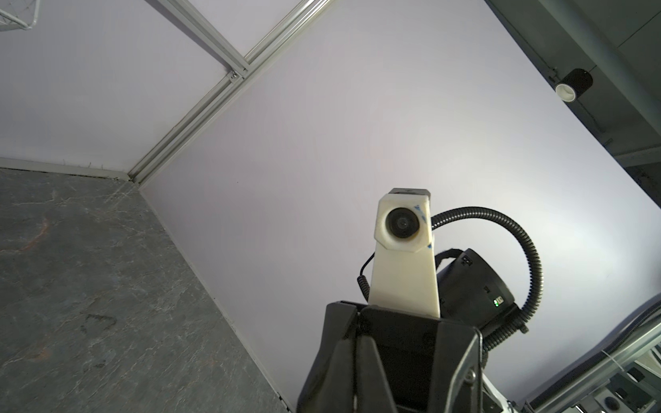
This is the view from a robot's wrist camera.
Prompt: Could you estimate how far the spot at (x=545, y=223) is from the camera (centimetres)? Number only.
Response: 59.8

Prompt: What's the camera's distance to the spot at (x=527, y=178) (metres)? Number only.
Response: 0.603

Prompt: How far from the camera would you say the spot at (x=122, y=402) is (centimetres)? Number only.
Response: 40.4

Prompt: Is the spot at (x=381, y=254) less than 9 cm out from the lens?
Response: No

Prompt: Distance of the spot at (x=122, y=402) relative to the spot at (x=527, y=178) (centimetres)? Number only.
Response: 84.7

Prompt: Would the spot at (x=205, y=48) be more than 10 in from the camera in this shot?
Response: Yes

